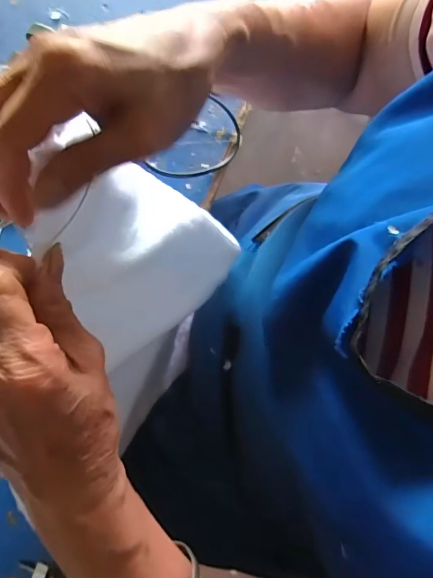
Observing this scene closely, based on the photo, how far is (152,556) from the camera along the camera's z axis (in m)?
0.19

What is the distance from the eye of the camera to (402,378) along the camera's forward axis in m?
0.18

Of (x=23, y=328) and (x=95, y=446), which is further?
(x=95, y=446)

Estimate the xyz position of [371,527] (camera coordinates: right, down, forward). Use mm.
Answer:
(61, 98, 178)

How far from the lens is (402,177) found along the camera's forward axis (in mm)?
210

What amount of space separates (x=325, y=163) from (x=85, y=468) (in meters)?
1.18

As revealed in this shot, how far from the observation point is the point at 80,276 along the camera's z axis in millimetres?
203

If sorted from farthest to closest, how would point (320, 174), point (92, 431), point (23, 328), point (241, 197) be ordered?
point (320, 174) > point (241, 197) > point (92, 431) > point (23, 328)

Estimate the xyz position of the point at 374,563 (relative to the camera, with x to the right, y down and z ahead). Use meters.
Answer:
(0.062, 0.111, 0.177)

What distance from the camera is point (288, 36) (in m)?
0.23

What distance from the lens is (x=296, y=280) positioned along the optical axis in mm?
214

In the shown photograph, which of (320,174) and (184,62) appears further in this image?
(320,174)

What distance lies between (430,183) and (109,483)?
8.01 inches

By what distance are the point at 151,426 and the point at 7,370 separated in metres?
0.27

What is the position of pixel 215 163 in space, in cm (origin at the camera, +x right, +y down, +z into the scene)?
(-0.5, -12.4, 38.4)

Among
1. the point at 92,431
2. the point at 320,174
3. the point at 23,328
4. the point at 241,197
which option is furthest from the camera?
the point at 320,174

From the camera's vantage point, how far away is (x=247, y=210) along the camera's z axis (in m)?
0.46

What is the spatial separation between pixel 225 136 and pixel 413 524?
0.34m

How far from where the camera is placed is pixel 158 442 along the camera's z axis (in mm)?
381

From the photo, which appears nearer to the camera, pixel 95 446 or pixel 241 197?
pixel 95 446

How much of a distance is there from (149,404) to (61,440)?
0.22m

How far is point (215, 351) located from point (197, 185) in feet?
0.51

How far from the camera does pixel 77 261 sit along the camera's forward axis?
20.0 cm
